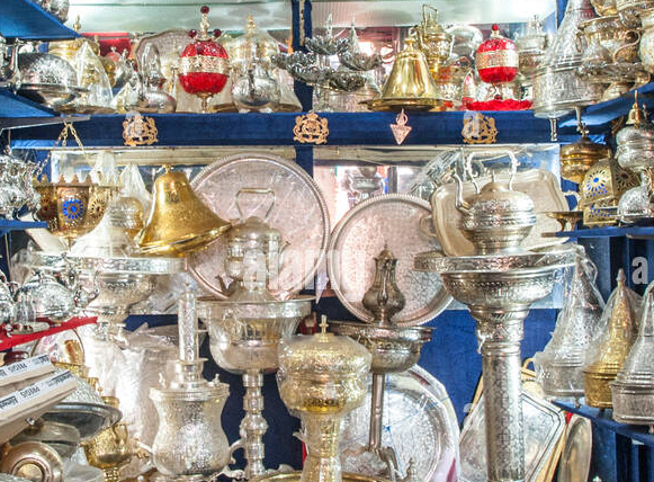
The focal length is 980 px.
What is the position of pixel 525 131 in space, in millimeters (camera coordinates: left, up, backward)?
(-865, 474, -4356)

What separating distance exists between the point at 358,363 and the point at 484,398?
54 cm

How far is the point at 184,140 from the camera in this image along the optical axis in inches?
168

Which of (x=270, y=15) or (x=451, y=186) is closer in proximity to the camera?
(x=451, y=186)

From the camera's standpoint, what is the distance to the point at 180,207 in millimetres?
3950

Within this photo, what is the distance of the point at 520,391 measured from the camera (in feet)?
12.0

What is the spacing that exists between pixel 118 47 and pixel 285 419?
1961 mm

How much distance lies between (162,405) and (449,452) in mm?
1309

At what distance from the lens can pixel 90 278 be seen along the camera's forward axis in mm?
3772

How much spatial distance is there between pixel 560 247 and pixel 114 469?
185 centimetres

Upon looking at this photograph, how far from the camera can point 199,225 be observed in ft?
12.8

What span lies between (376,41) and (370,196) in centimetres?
84

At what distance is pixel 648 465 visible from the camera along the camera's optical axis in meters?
3.50

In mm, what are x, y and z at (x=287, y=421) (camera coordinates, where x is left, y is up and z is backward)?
(184, -843, -4504)

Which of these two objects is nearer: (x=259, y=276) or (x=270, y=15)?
(x=259, y=276)

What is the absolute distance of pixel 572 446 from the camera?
4010 mm

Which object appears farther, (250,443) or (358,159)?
(358,159)

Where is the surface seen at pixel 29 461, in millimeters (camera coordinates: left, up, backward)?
(804, -595, -2589)

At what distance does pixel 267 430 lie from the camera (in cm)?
426

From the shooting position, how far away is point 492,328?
3.51m

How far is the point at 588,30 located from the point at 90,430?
82.2 inches
